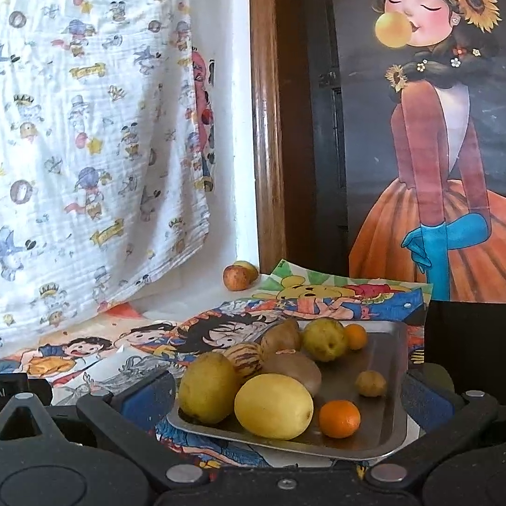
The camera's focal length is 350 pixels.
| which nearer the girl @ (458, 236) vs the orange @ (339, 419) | the orange |
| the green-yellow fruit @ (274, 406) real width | 60 mm |
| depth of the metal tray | 449 mm |
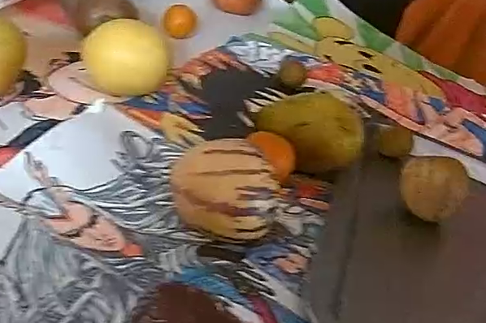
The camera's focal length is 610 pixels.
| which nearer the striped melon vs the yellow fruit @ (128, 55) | the striped melon |
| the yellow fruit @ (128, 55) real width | 56 mm |
